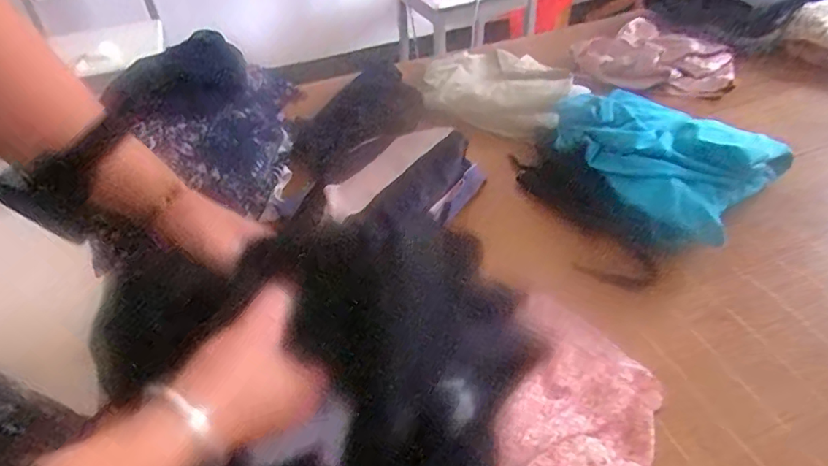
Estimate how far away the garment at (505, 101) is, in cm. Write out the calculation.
Opposite edges: (423, 79), (558, 115)
True size ≈ 24.3 cm
Size in the image = √((558 − 423)² + (115 − 79)²) = 140 px
Focal length ≈ 540 px
Depth = focal length × true size / size in the image = 540 × 24.3 / 140 = 93.7 cm
